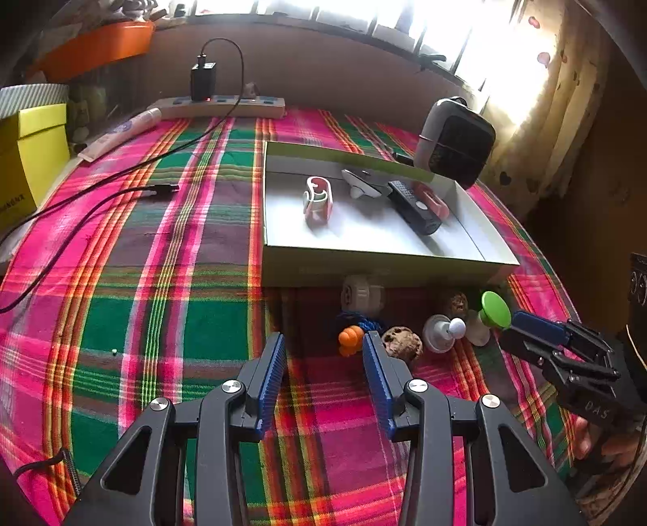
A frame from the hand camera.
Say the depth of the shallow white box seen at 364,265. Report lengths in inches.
5.9 in
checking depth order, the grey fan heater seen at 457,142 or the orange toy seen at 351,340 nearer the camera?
the orange toy
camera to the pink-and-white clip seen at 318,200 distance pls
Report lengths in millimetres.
196 mm
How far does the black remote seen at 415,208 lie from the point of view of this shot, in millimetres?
221 mm
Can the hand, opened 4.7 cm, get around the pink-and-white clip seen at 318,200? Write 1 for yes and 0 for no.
1
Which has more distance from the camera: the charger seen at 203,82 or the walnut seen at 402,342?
the charger
